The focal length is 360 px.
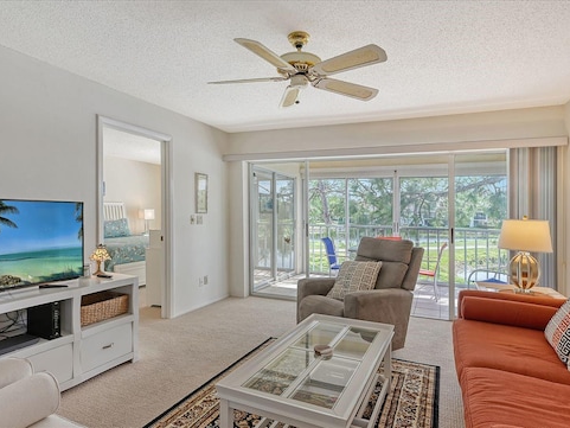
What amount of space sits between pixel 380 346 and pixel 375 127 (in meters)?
2.94

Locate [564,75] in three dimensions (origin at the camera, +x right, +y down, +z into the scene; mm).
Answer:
(2285, -1132, 2832)

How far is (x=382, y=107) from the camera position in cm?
380

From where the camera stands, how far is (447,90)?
3243 mm

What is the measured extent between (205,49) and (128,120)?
1.43 meters

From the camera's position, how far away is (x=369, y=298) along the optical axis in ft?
9.14

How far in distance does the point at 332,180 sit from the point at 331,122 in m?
1.20

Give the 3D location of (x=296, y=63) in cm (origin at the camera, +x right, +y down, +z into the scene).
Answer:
(8, -92, 218)

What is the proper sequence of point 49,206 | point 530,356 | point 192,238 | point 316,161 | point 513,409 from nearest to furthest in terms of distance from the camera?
point 513,409 → point 530,356 → point 49,206 → point 192,238 → point 316,161

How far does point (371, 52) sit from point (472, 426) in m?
1.74

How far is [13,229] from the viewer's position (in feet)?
7.84

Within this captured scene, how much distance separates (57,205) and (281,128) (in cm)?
288

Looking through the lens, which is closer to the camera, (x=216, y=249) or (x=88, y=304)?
(x=88, y=304)

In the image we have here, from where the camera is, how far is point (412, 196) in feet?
15.7

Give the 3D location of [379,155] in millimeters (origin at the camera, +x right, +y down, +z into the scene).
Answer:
(1154, -704, 4281)

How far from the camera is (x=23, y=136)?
2654 millimetres

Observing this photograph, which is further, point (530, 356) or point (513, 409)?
point (530, 356)

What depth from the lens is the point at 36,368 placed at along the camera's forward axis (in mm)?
2267

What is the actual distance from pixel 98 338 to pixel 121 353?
251 millimetres

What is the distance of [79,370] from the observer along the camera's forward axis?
251cm

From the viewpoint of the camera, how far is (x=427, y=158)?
4.45 m

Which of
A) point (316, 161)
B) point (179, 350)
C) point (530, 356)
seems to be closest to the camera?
point (530, 356)
